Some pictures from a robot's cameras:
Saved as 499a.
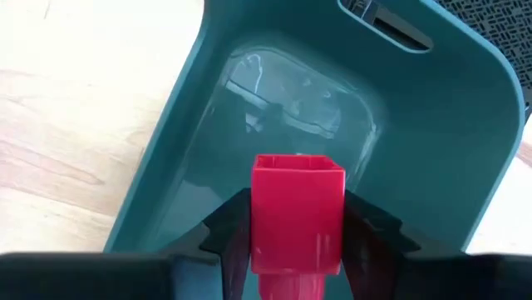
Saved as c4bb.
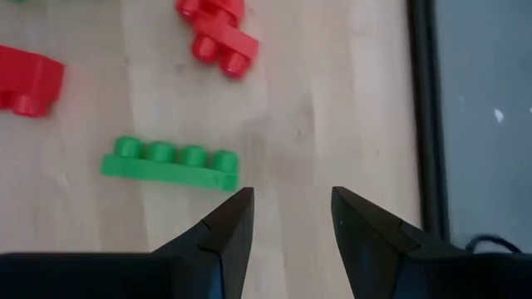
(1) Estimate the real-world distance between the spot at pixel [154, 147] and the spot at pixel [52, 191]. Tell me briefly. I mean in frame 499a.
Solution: Estimated: 0.091 metres.
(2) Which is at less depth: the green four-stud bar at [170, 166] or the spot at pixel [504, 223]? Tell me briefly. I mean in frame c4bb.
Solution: the green four-stud bar at [170, 166]
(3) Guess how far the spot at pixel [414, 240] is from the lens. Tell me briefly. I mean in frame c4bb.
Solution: Estimated at 0.064 metres.
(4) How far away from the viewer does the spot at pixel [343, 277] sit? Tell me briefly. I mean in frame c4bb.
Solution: 0.297 metres from the camera.
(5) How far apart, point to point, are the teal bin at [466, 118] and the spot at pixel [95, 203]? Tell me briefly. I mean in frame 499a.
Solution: Estimated: 0.205 metres.
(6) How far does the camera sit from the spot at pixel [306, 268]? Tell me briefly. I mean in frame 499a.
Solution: 0.091 metres.
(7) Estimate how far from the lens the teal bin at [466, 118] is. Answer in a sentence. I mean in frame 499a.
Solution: The teal bin at [466, 118] sits about 0.129 metres away.
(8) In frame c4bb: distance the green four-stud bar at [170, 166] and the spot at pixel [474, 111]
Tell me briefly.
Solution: Estimated: 0.327 metres.
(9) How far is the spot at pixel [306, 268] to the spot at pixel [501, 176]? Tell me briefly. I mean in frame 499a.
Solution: About 0.096 metres apart.
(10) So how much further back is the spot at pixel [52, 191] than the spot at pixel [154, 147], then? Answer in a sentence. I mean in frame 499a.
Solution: That's about 0.043 metres.
